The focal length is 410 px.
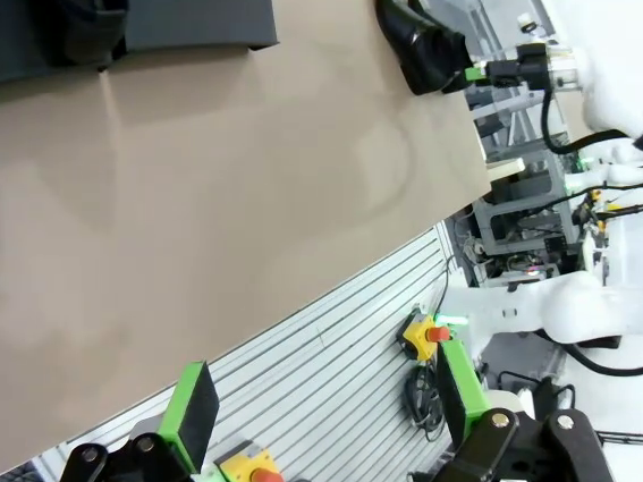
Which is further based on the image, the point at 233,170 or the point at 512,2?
the point at 512,2

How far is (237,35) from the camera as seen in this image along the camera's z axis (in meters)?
0.45

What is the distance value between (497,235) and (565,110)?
3.280 ft

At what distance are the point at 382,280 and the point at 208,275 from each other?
49.7 centimetres

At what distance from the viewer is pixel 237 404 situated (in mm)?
615

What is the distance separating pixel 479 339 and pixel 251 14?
85.9 cm

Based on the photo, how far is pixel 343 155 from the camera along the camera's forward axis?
649 mm

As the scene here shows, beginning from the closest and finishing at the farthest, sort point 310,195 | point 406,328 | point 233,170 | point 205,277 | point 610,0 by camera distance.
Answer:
point 205,277 → point 233,170 → point 310,195 → point 406,328 → point 610,0

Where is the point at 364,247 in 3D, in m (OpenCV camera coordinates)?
(0.069, 0.011, 0.656)

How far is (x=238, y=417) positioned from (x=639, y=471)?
9.711 feet

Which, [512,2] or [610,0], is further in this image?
[512,2]

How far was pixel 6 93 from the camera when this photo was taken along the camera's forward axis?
1.045ft

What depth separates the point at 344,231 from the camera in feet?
2.06

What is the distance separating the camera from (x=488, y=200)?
264.7cm

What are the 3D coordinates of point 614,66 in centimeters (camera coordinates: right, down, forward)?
(52.0, -31.1, 55.3)

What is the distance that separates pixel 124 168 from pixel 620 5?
3.76 metres

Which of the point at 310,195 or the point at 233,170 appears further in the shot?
the point at 310,195

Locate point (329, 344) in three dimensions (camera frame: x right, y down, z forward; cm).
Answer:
(1.5, 19.5, 76.2)

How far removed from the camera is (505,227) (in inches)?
107.84

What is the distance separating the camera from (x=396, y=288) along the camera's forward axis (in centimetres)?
91.2

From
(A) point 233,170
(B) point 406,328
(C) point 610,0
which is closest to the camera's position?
(A) point 233,170

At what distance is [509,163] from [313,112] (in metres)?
1.04

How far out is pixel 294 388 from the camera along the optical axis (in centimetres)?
69.4
